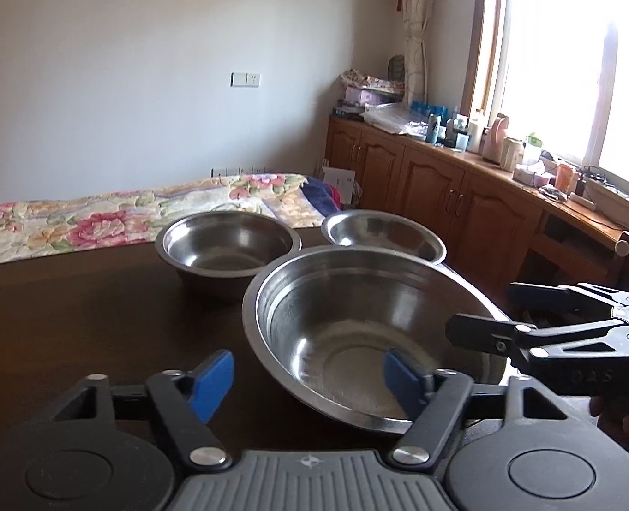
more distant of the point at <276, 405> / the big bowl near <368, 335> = big bowl near <368, 335>
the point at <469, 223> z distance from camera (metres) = 1.31
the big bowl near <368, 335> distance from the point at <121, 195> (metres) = 1.22
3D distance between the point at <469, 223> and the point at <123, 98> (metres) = 1.86
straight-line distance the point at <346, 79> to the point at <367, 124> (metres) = 0.42
